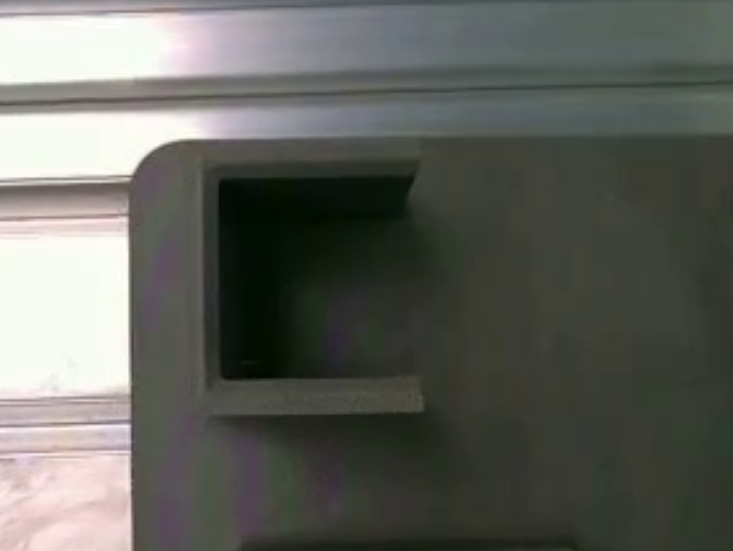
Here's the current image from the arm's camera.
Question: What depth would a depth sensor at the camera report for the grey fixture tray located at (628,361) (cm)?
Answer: approx. 18.1 cm

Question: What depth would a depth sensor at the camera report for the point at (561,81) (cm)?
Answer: approx. 19.3 cm

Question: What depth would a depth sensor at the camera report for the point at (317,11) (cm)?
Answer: approx. 19.2 cm

